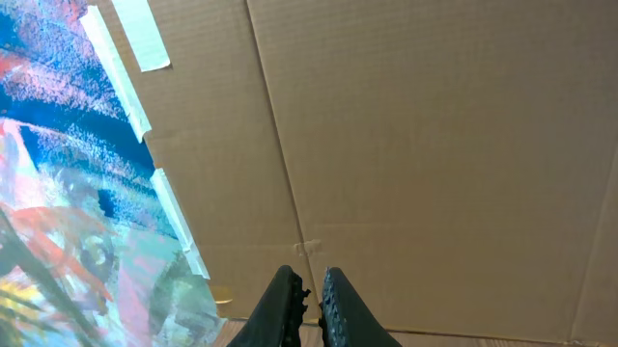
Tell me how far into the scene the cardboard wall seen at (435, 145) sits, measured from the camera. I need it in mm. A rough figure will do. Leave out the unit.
374
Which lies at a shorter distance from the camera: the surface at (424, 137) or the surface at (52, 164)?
surface at (424, 137)
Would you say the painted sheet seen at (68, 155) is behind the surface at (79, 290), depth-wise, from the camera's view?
no
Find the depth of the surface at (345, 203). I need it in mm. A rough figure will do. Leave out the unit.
442
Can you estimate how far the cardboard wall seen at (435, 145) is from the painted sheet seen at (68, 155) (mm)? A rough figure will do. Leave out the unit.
581
